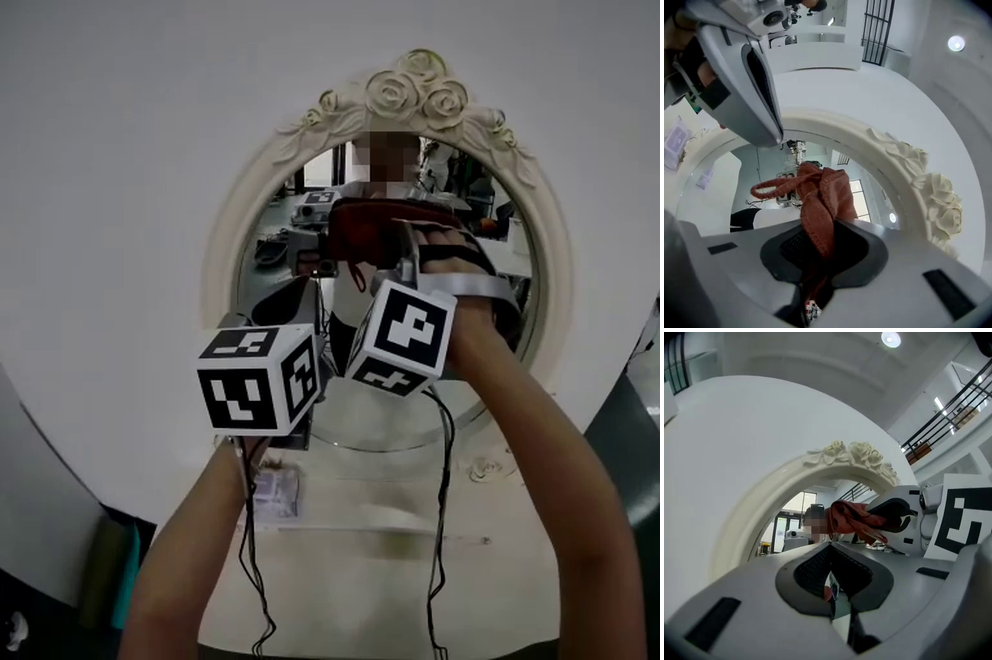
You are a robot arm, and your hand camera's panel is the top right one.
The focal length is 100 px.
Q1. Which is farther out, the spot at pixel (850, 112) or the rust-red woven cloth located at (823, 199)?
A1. The spot at pixel (850, 112).

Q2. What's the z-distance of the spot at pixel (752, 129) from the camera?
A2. 57 mm.

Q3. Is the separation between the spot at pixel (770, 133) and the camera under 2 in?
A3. No.

